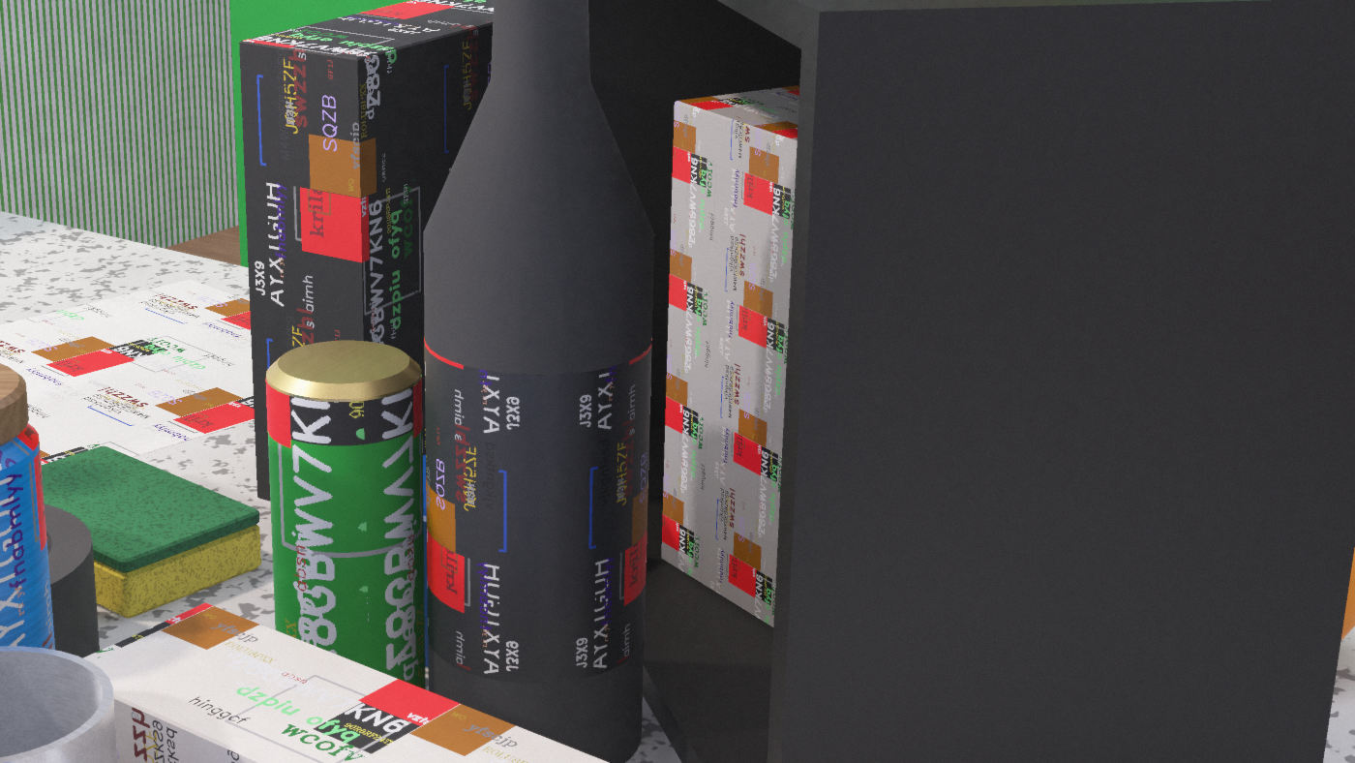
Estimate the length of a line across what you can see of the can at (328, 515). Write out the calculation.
Real size ≈ 5.2 cm
Edges: (271, 516), (423, 514)
Size in pixels = √((423 − 271)² + (516 − 514)²) = 152 px
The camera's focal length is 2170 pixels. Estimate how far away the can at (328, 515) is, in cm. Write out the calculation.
Depth = focal length × real size / size in pixels = 2170 × 5.2 / 152 = 74.2 cm
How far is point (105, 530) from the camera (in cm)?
87.1
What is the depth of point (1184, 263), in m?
0.635
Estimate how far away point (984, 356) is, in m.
0.626
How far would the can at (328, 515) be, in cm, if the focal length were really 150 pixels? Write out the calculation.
Depth = focal length × real size / size in pixels = 150 × 5.2 / 152 = 5.1 cm
